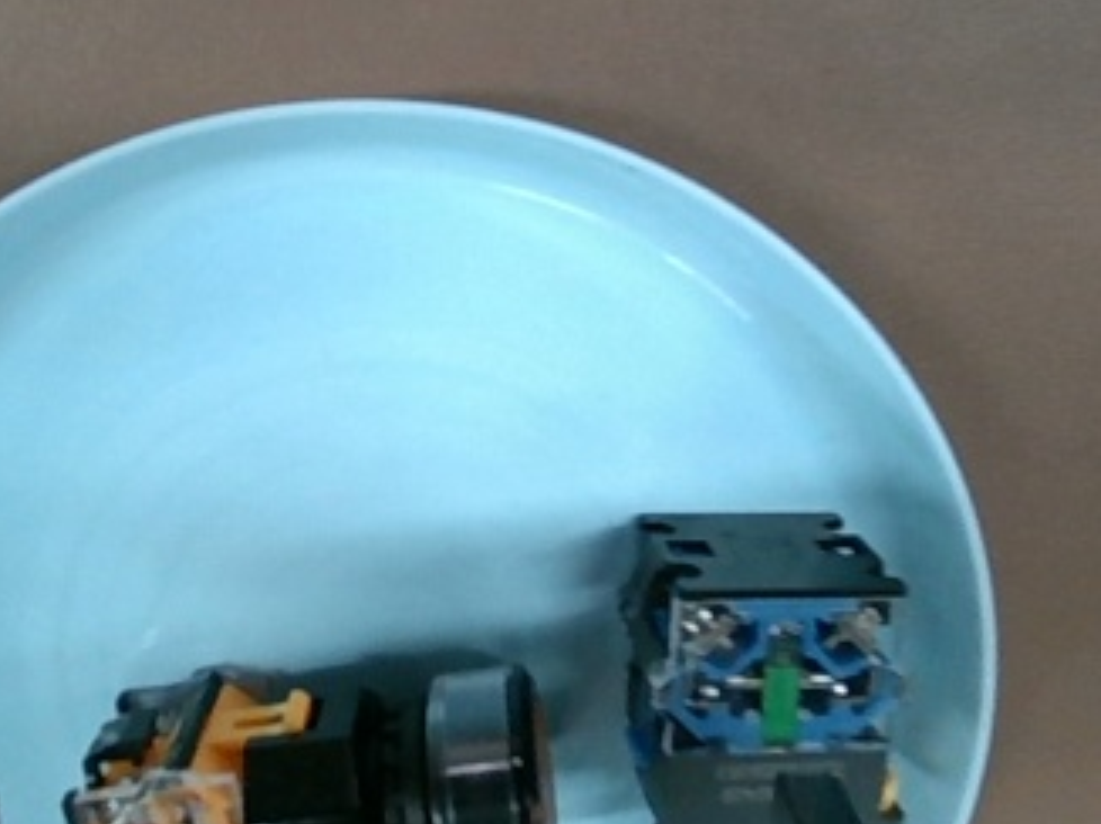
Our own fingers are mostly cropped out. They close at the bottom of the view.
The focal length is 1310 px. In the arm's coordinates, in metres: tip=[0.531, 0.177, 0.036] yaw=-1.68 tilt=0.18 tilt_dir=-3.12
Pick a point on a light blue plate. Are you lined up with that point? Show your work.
Light blue plate: at (288, 383)
Where the gripper would land: (404, 627)
Error right in the picture ≈ -0.017 m
Error up in the picture ≈ 0.040 m
Picture right, in the arm's axes = (cos(yaw), sin(yaw)) = (cos(-1.68), sin(-1.68)) = (-0.109, -0.994)
Picture up, in the arm's axes = (-sin(yaw), cos(yaw)) = (0.994, -0.109)
Move = error right * picture right + error up * picture up = -0.017 * (-0.109, -0.994) + 0.040 * (0.994, -0.109) = (0.042, 0.013) m
Target = tip + move = (0.531, 0.177) + (0.042, 0.013) = (0.573, 0.190) m
Distance to move = sqrt(0.042^2 + 0.013^2) = 0.044 m
Lined up (within 0.02 m)? 0.044 >= 0.02, so no
